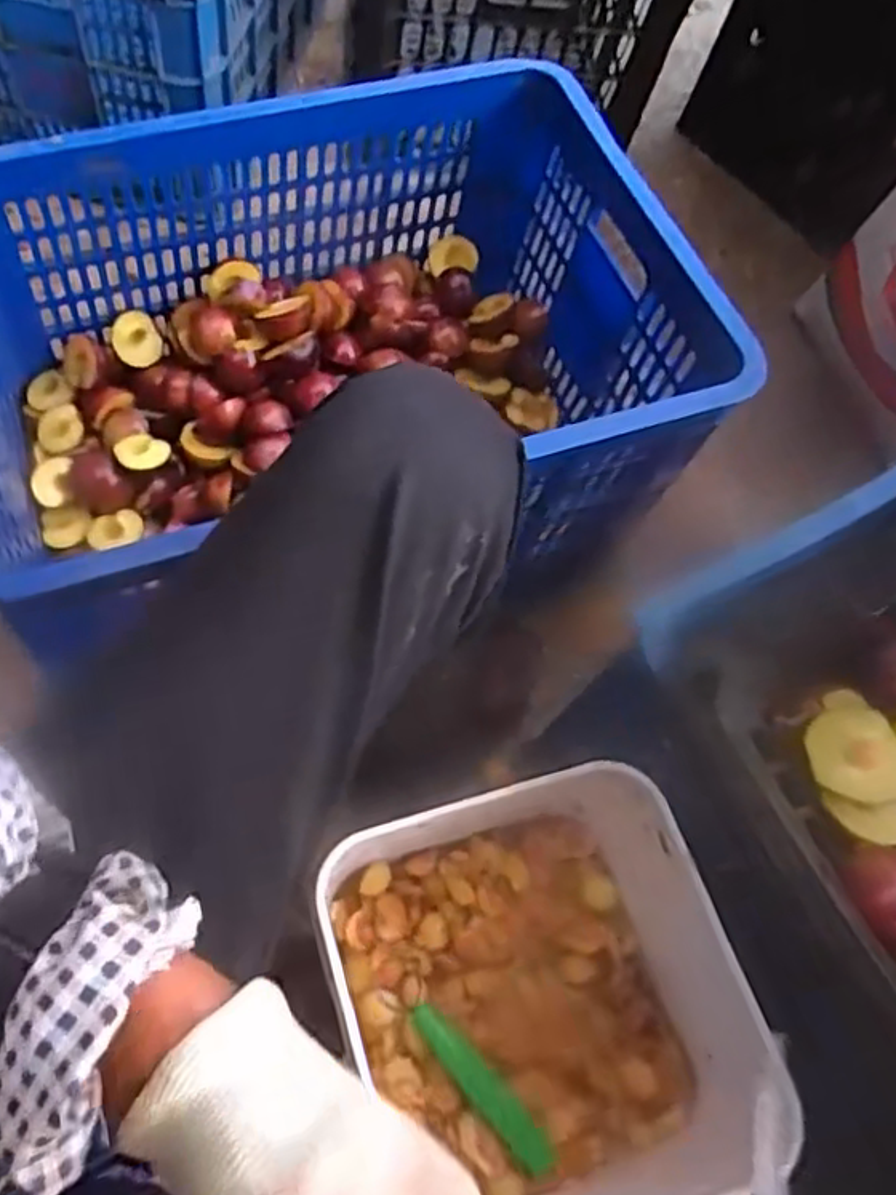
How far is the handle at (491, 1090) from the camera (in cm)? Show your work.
Opposite edges: (415, 1005), (552, 1173)
Real size: about 13.2 cm
Size in pixels = sqrt((552 - 415)^2 + (1173 - 1005)^2) = 217 px
Focal length: about 890 px
Depth = focal length * real size / size in pixels = 890 * 13.2 / 217 = 54.1 cm
